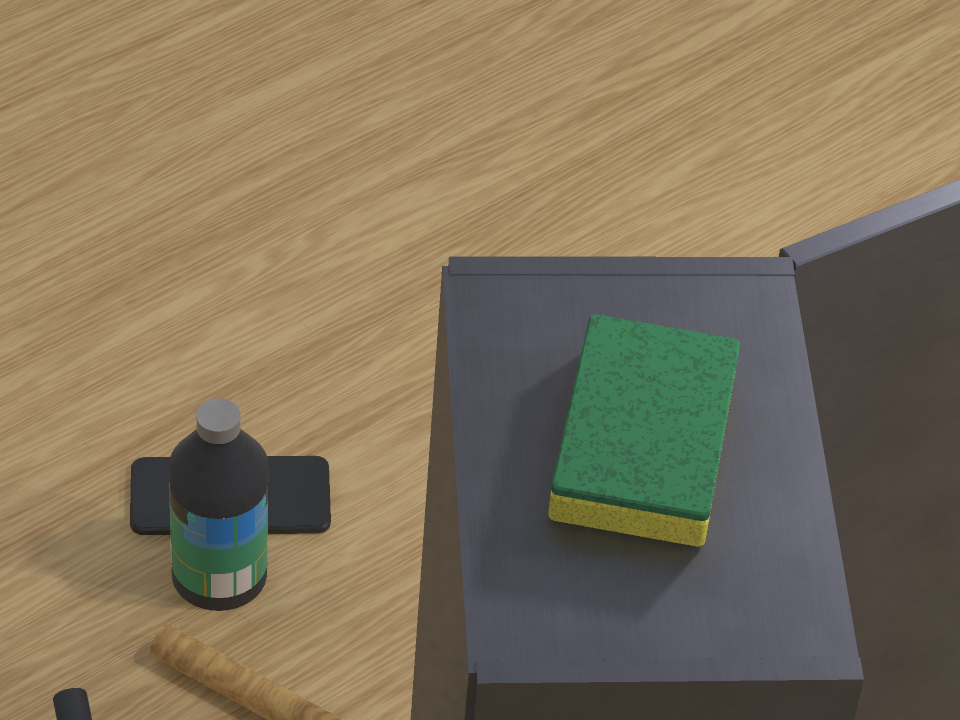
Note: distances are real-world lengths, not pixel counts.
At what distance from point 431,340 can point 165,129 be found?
0.313 meters

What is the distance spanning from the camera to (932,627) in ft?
6.167

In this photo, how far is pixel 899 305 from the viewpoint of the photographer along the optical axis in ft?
5.283

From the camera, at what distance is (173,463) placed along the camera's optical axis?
7.048 ft

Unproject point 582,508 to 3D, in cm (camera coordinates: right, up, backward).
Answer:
(4.6, -6.7, -140.4)

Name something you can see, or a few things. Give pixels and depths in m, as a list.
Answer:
- bottle (218, 511): 2.140 m

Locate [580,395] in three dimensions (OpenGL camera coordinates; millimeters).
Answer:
(46, -16, -1436)

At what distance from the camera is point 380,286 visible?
8.023ft

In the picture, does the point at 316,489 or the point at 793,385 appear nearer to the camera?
the point at 793,385

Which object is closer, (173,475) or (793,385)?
(793,385)

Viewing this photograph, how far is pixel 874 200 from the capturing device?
8.342ft

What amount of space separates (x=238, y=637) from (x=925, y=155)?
751mm

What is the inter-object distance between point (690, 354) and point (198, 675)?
0.795m

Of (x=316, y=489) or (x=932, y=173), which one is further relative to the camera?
(x=932, y=173)

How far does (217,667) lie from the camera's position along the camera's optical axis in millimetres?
2157

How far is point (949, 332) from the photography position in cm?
165.5

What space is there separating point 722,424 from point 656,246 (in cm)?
107.1

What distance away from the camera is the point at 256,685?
7.045 ft
